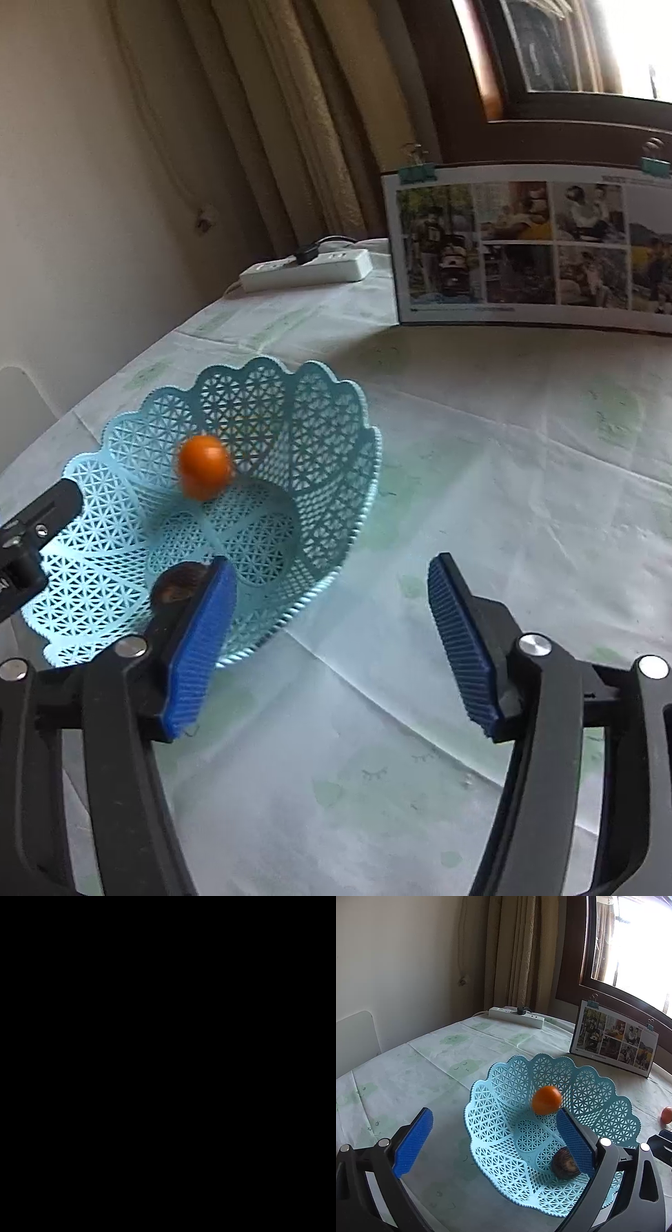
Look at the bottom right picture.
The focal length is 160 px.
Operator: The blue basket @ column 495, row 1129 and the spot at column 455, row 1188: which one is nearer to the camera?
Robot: The spot at column 455, row 1188
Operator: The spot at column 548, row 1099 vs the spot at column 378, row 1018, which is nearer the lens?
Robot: The spot at column 548, row 1099
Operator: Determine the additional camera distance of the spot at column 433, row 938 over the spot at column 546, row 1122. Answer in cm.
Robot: 27.1cm
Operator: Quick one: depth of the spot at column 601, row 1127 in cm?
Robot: 18.2cm
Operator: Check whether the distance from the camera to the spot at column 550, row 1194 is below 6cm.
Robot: No
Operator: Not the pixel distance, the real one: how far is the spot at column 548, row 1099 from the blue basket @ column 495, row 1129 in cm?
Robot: 7.4cm
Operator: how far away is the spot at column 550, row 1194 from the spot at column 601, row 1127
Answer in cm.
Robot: 12.6cm
